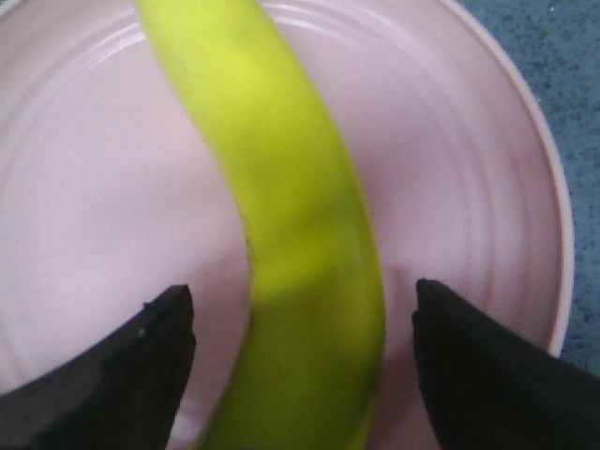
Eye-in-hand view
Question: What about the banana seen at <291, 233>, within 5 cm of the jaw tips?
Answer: yes

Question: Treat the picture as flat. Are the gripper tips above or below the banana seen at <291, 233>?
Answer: below

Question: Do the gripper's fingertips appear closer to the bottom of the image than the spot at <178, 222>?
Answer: yes

